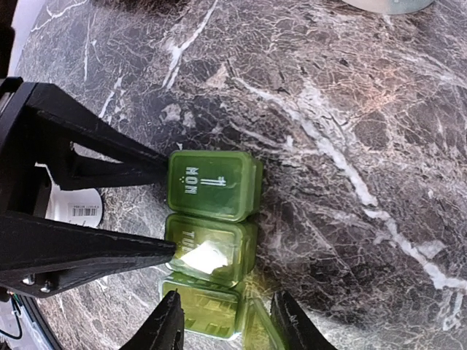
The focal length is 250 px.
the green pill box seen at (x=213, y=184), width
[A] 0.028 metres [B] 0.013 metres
A
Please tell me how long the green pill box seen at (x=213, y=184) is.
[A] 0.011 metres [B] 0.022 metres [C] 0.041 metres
C
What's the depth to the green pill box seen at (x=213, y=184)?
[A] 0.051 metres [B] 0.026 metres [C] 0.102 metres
C
